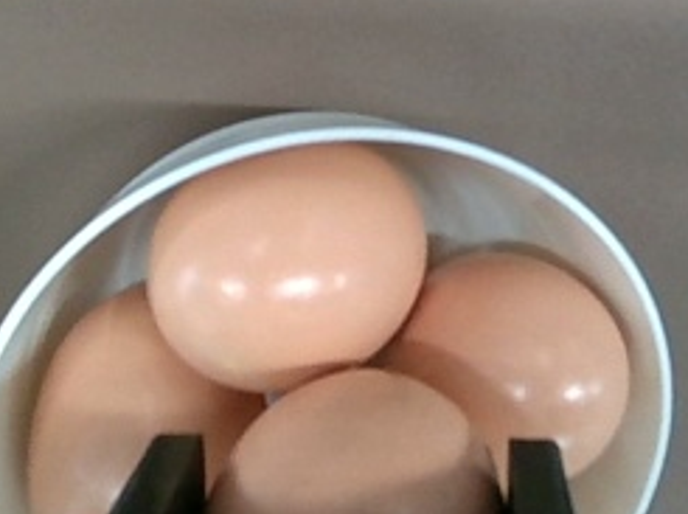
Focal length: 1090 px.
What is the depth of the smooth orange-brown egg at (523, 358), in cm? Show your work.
Actual span ≈ 4.0 cm
Edge pixels: (431, 277), (612, 437)
Apparent span = √((612 − 431)² + (437 − 277)²) = 242 px
Depth = focal length × actual span / apparent span = 1090 × 4.0 / 242 = 18.0 cm
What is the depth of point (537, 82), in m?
0.22
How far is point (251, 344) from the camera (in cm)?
16.1
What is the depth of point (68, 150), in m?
0.20
